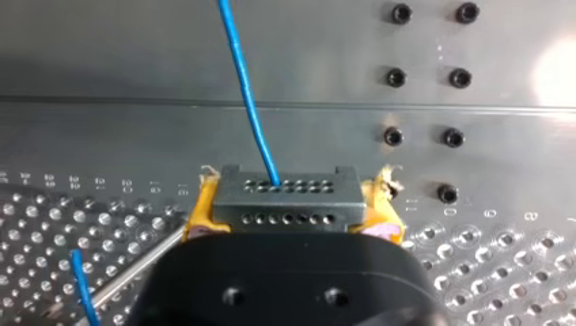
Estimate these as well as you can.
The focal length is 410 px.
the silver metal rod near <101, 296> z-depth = 186 millimeters
